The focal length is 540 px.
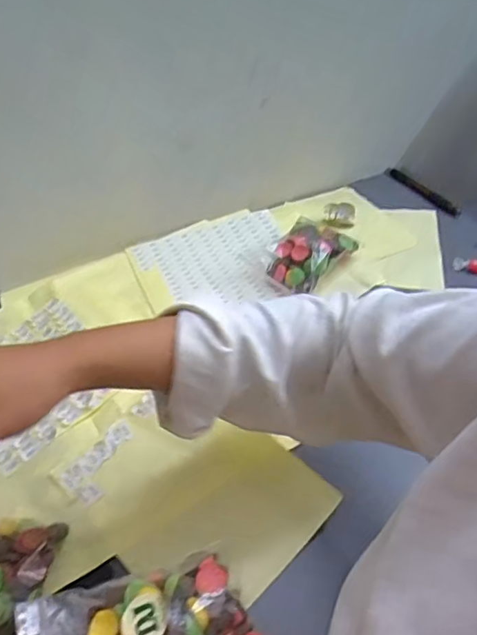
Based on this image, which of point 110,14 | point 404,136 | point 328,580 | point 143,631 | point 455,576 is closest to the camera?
point 455,576

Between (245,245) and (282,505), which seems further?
(245,245)

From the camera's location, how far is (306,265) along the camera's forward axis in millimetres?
607

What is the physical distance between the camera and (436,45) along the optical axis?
2.089 feet

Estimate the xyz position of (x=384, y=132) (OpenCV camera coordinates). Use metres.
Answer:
(0.222, -0.282, 0.840)

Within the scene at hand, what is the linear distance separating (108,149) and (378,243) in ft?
1.374

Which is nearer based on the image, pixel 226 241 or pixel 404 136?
pixel 226 241

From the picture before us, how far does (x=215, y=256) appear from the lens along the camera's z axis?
667 millimetres

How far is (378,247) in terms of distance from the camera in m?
0.661

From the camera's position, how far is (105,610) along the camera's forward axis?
34.2 cm

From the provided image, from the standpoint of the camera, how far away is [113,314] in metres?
0.598

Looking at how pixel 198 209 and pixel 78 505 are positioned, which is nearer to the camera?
pixel 78 505

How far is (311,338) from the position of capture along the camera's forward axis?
0.354 meters

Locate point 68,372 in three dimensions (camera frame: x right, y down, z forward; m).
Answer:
(-0.097, 0.031, 0.304)

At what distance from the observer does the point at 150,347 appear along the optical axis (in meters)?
0.327

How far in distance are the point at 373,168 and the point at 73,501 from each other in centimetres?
73.1

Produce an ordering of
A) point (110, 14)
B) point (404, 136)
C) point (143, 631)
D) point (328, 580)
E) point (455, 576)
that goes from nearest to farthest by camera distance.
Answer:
point (455, 576), point (143, 631), point (328, 580), point (110, 14), point (404, 136)

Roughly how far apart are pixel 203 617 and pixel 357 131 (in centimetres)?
72.1

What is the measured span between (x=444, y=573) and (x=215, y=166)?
0.676m

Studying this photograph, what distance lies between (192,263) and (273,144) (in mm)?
235

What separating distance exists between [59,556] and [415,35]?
61.4 cm

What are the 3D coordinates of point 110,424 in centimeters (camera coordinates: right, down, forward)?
(-11.8, 9.9, 49.4)

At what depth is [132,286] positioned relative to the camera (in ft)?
2.043
